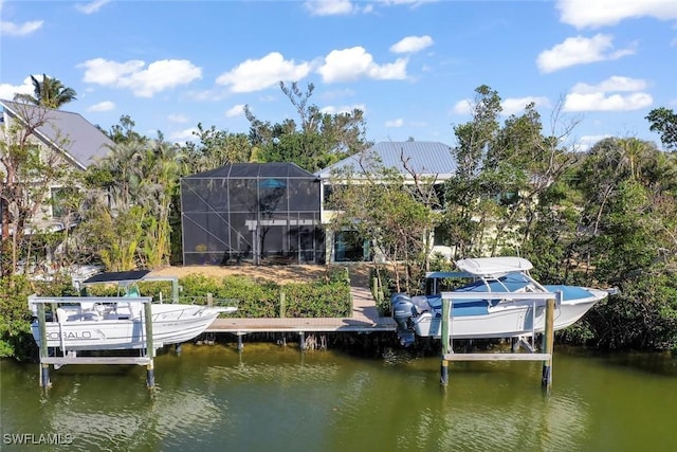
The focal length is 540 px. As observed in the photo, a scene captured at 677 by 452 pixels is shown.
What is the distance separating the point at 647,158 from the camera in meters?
27.5

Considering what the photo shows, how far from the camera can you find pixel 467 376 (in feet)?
48.7

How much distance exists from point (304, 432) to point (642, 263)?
1084 centimetres

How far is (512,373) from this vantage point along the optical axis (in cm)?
1509

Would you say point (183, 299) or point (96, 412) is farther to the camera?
point (183, 299)

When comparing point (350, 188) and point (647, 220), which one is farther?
point (350, 188)

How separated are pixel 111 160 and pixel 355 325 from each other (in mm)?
14845

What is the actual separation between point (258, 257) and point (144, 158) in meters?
7.04

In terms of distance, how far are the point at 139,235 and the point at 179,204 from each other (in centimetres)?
382

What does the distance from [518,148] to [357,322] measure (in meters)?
8.98

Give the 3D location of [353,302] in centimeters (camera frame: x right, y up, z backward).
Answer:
(54, -266, -1898)

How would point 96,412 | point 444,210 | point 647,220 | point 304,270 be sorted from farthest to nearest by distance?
point 304,270 > point 444,210 > point 647,220 > point 96,412

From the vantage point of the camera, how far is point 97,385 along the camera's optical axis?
47.1 feet

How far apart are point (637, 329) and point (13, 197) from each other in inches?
799

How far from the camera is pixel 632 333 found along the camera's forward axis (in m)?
16.4

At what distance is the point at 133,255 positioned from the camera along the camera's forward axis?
23.7 m

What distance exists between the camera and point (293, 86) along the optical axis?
58156 millimetres

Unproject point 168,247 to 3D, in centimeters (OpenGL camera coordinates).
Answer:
(-824, -103, -2634)

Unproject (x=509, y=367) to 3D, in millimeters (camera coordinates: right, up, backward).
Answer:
(4868, -4039, -15461)

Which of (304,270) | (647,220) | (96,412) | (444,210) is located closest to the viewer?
(96,412)

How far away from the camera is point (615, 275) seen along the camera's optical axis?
16.3 metres

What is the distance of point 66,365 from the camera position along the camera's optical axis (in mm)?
15461

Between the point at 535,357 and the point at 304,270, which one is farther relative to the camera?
the point at 304,270
